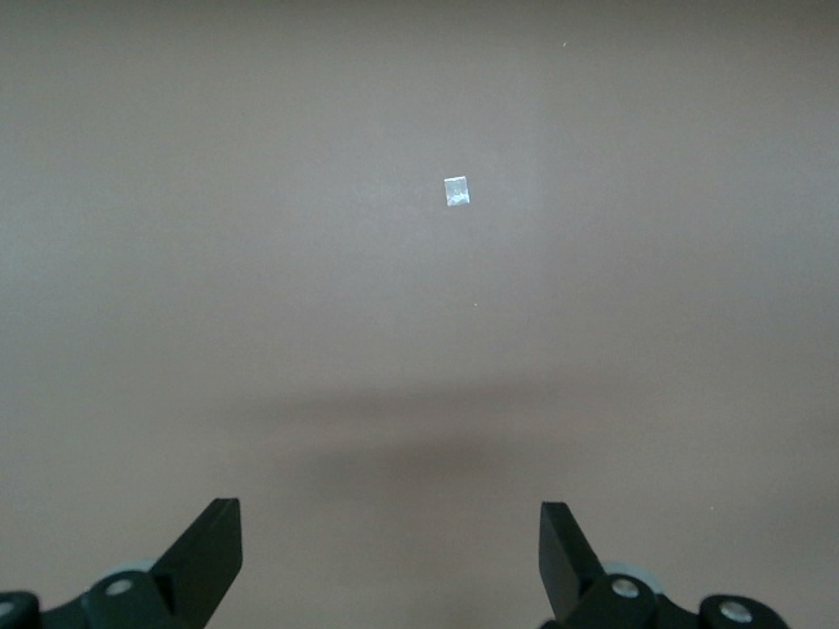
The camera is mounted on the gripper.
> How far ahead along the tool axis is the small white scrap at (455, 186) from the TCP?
About 40.4 cm, forward only.
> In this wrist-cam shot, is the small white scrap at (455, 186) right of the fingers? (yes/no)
yes
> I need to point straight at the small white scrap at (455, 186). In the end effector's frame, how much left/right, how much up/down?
You'd move 4.4 cm right and 17.2 cm up.
